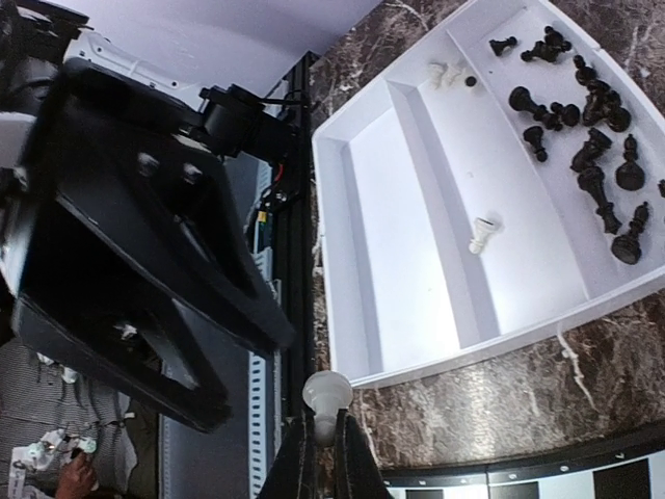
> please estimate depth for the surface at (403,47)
I'd estimate 36.6 cm.
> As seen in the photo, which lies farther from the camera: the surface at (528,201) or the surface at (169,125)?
The surface at (528,201) is the more distant one.
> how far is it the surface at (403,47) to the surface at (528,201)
Straight line: 26.1 cm.
